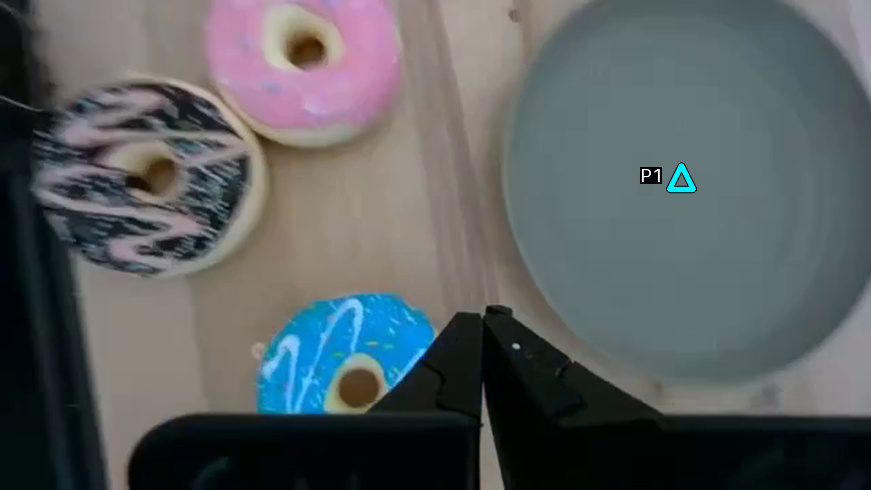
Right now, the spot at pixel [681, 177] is 0.184 meters from the gripper tips.
